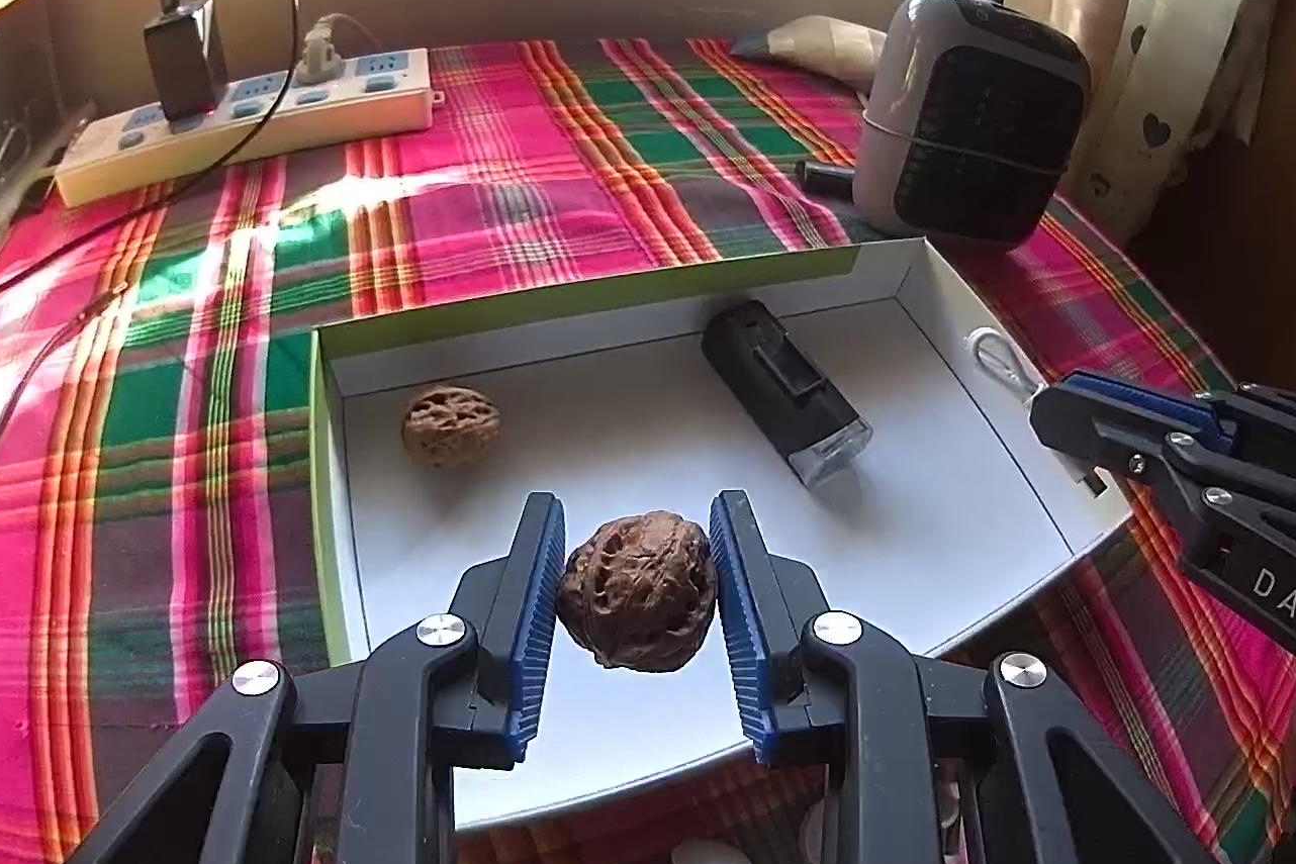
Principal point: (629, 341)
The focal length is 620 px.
Question: position of the power strip wrt camera, x right, y down, z forward, units mm?
Answer: (-141, -144, 310)

